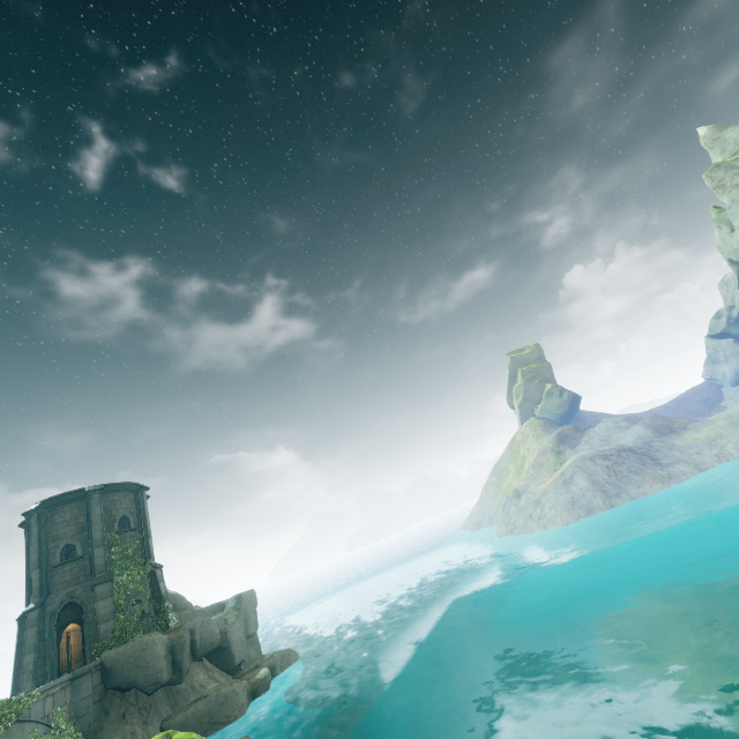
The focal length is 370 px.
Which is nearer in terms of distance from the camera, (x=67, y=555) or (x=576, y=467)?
(x=67, y=555)

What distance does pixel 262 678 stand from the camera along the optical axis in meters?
21.3

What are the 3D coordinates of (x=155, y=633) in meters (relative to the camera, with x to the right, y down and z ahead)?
(-12.15, 14.96, 20.95)

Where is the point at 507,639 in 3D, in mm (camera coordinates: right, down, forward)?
(9914, 19371, 26547)

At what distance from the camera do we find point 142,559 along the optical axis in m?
24.0

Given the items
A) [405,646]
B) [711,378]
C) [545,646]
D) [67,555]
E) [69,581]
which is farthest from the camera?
[711,378]

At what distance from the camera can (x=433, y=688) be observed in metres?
31.4

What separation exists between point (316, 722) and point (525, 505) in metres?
26.0

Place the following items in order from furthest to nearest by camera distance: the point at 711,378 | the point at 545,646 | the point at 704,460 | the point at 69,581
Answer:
the point at 711,378 → the point at 704,460 → the point at 545,646 → the point at 69,581

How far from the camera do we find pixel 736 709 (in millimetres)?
16375

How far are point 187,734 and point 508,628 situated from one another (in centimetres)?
2461

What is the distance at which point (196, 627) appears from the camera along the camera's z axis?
75.9 feet

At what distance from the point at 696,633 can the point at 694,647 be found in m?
0.72

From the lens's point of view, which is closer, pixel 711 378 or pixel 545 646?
pixel 545 646

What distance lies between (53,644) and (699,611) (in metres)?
35.5

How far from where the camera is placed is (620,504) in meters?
31.1

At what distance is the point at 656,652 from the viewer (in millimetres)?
20562

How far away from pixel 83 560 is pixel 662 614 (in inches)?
1365

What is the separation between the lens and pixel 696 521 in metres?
24.9

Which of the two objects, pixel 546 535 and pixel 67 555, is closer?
pixel 67 555

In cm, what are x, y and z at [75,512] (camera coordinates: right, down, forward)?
(-1863, 904, 2342)

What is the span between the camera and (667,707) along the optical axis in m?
18.2

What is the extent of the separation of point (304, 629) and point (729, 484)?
68.9 metres
